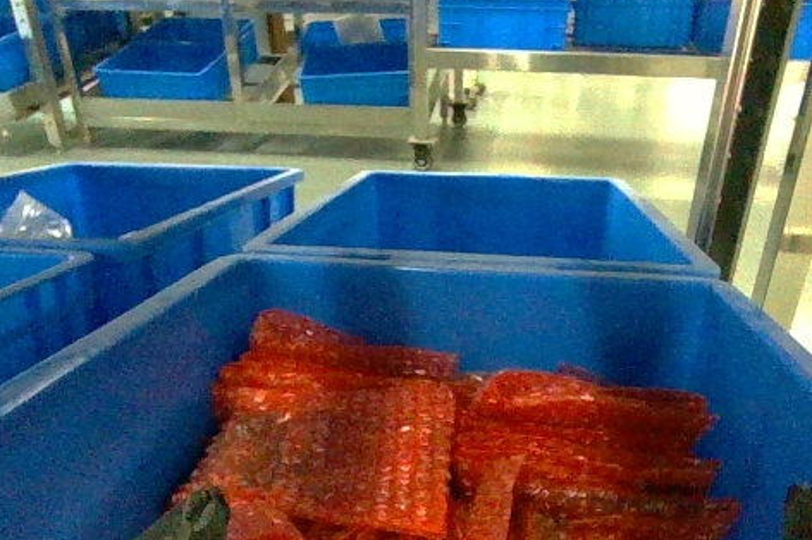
Q: to reach the bin located at (83,432) do the jaws go right? Return JSON.
A: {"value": false}
Q: After going 10 centimetres forward, am I still short of the bin located at (83,432)? Return JSON.
A: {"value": true}
